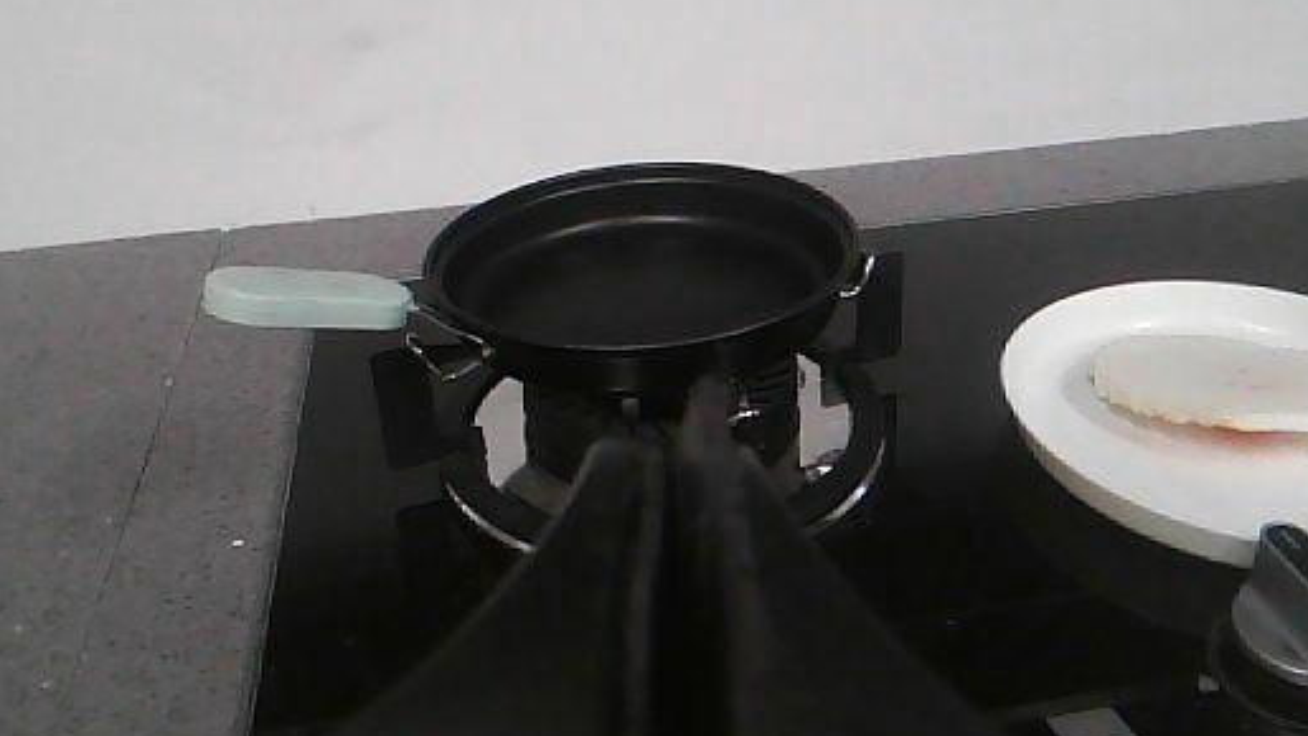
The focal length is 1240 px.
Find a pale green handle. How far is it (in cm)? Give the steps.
Location: (285, 298)
Opposite edges: (203, 292), (409, 305)
Apparent span = sqrt((409 - 203)^2 + (305 - 292)^2) = 206 px
Real span: about 6.3 cm
Depth = focal length * real span / apparent span = 1240 * 6.3 / 206 = 37.9 cm
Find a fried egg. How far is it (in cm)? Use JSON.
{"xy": [1177, 379], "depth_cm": 49.2}
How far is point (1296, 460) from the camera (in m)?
0.473
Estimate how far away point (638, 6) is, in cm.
70.8
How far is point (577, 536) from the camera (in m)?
0.091
